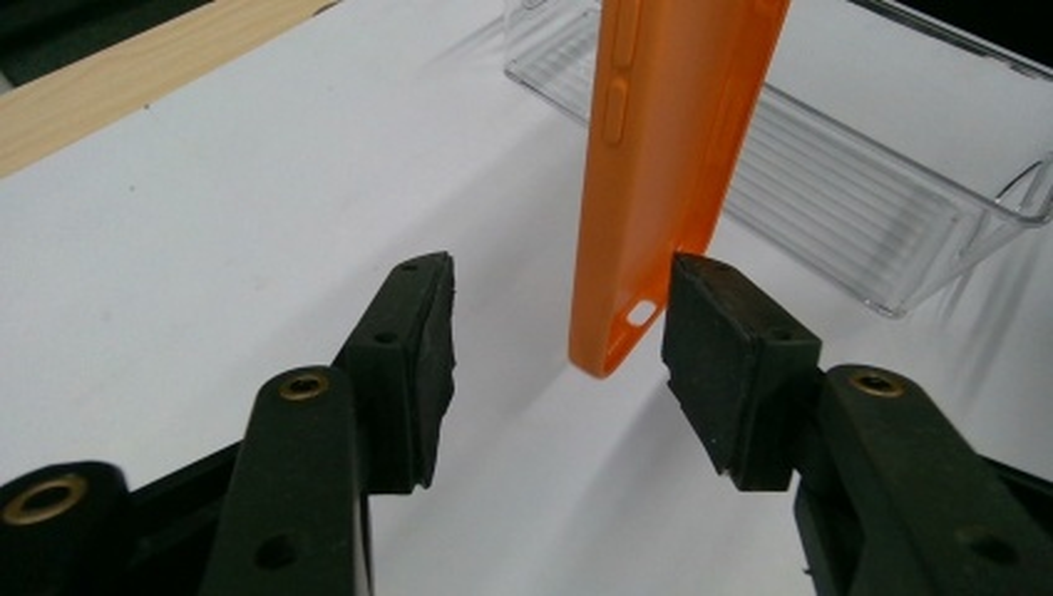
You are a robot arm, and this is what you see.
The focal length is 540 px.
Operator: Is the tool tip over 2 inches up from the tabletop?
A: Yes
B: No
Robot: A: Yes
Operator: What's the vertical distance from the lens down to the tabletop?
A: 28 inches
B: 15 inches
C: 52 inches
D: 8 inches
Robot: D: 8 inches
